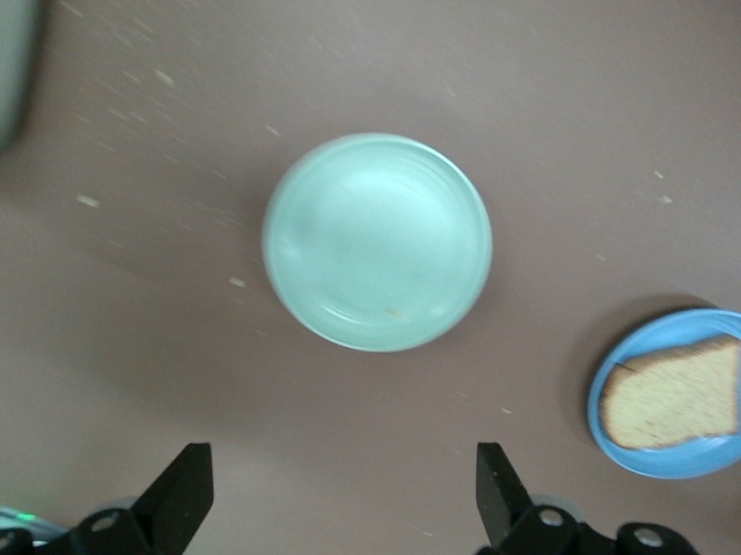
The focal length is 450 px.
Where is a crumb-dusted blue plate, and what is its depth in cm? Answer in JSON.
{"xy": [703, 456], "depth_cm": 48.4}
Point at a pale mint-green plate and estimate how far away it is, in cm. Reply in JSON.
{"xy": [376, 234], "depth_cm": 41.7}
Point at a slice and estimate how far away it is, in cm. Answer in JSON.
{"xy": [667, 398], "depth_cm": 45.3}
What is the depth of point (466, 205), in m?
0.402
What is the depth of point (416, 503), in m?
0.531
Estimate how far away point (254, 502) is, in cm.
52.9
